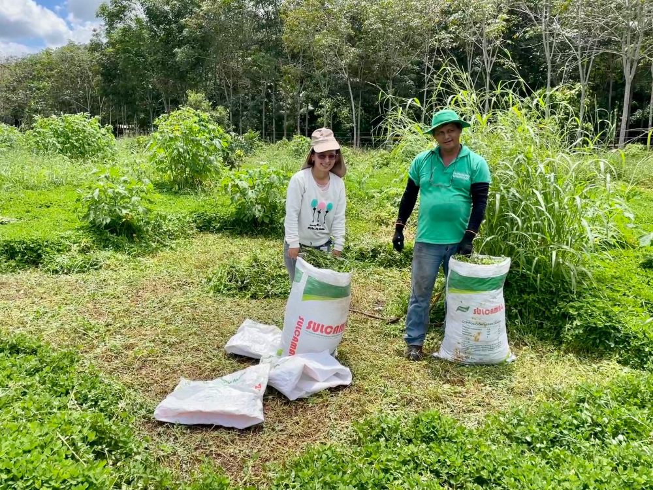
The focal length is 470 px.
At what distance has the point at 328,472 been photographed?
1.96 m

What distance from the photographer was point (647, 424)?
7.21 feet

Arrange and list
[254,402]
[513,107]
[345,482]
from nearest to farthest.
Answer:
1. [345,482]
2. [254,402]
3. [513,107]

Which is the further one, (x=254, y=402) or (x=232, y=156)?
(x=232, y=156)

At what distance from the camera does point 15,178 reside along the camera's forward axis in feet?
24.2

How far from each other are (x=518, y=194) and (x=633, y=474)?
2.02m

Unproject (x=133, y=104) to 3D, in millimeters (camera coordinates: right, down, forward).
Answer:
(-12468, -9050, 30609)

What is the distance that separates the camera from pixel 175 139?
279 inches

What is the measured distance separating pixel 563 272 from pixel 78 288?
3.94m

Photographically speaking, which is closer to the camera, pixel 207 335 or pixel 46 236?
pixel 207 335

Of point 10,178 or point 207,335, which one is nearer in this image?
point 207,335

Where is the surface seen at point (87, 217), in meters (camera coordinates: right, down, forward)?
(-2.59, -0.29, 5.14)

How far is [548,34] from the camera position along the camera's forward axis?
14.2 m

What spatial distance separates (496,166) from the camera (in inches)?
140

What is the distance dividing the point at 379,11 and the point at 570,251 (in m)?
16.0

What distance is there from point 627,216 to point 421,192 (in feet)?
6.76

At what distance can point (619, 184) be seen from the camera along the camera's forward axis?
4215mm

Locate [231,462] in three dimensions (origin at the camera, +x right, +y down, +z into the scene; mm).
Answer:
(-430, 986, 2145)

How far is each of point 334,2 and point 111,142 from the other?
35.3 feet

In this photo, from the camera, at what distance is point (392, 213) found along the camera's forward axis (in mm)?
6355

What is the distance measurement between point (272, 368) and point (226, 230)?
360 centimetres

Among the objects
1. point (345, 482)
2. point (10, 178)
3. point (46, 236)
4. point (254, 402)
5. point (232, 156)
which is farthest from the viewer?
point (232, 156)

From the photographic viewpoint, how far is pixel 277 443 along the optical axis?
2275mm
